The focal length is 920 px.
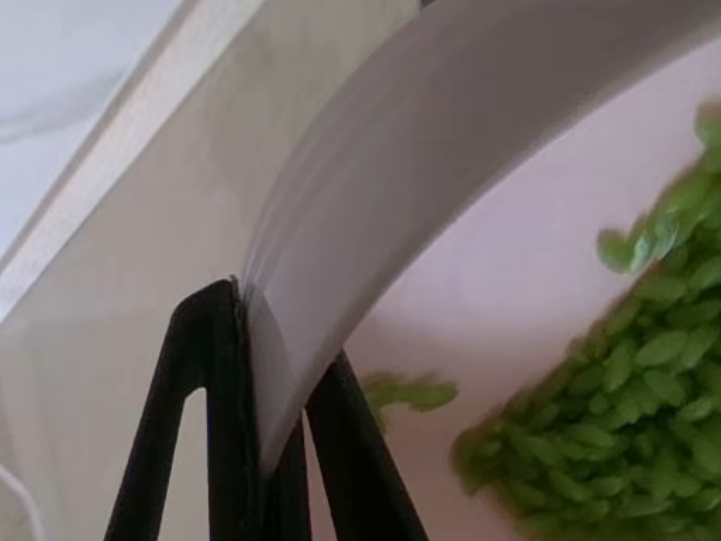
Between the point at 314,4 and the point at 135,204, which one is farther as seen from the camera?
the point at 135,204

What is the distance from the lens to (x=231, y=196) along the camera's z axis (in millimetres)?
590

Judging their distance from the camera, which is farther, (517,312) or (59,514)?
(59,514)

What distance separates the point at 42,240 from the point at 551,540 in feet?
2.16

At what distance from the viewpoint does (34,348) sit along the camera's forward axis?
0.85m

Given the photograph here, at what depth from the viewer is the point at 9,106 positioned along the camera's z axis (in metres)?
0.55

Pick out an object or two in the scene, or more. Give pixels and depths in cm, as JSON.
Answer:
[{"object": "pale-pink bowl", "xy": [516, 266], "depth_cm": 17.2}]

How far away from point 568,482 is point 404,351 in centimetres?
3.8

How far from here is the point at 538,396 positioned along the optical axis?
0.18m

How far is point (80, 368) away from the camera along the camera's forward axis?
77.7cm

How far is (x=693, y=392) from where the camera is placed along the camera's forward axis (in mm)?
171

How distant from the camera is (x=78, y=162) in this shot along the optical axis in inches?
25.34

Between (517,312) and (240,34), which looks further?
(240,34)

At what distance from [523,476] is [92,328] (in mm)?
630

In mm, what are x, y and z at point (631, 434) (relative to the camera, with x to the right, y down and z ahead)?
(47, 30, 174)

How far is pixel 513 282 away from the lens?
0.17 m

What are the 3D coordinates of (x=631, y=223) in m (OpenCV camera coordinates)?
(0.045, -0.007, 0.172)

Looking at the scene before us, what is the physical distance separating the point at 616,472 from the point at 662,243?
4.1cm
